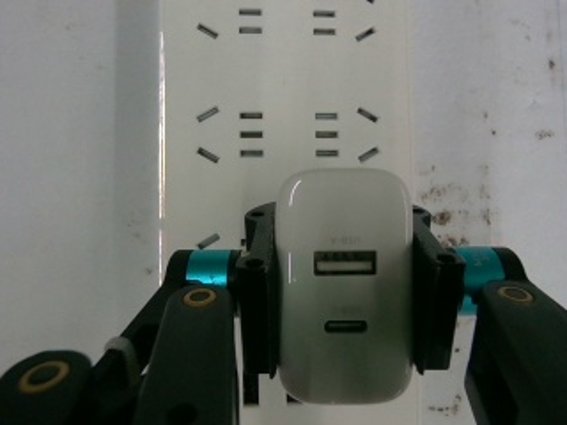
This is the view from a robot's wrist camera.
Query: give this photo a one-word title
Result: charging
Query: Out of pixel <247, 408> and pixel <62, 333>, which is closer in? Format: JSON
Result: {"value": "pixel <247, 408>"}
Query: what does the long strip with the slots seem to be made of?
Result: it looks like it's made of white plastic.
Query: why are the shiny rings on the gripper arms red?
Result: they're not red, they're blue
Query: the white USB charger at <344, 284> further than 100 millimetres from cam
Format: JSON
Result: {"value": false}
